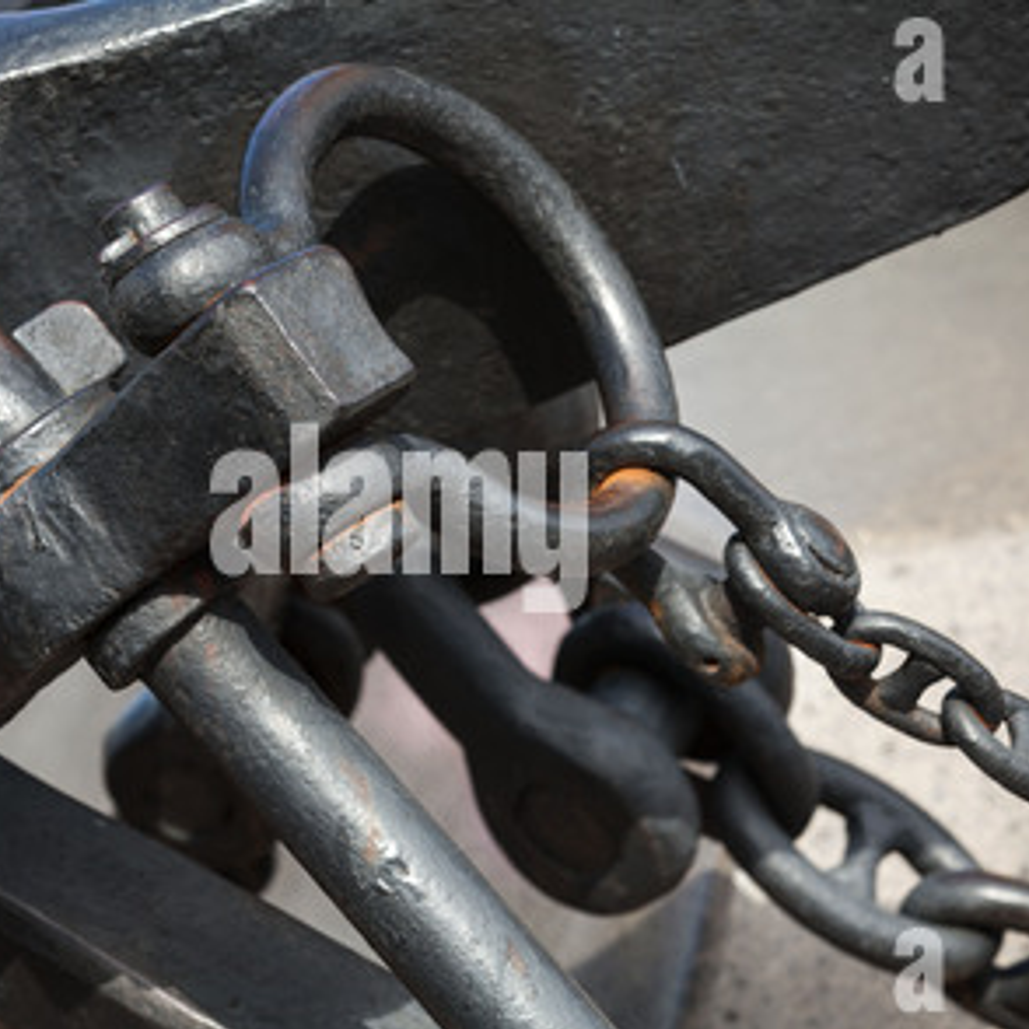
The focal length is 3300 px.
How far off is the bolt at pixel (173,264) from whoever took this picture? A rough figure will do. The depth is 121 centimeters.
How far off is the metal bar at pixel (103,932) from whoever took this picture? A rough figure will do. The depth is 156 centimeters.
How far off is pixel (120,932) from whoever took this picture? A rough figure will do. The depth is 156 centimeters.
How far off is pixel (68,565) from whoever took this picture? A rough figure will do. The depth is 123 centimeters.
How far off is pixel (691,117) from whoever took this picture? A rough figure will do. The depth is 142 centimeters.
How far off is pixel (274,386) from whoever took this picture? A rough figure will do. The depth is 119 centimeters.
